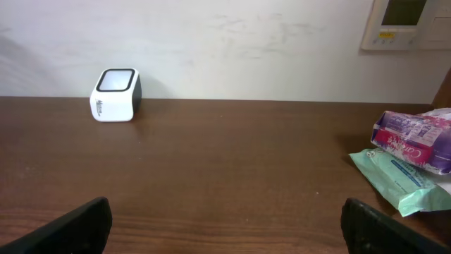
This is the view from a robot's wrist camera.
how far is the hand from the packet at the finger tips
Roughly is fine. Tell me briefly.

Around 32 centimeters to the packet.

